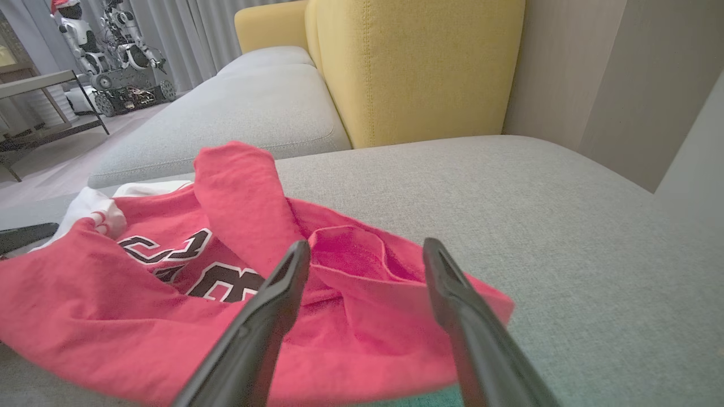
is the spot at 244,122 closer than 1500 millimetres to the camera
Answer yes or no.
Yes.
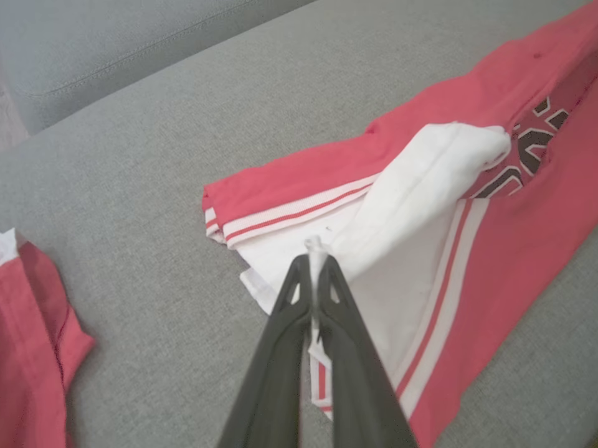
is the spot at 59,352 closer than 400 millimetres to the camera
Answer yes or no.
Yes.
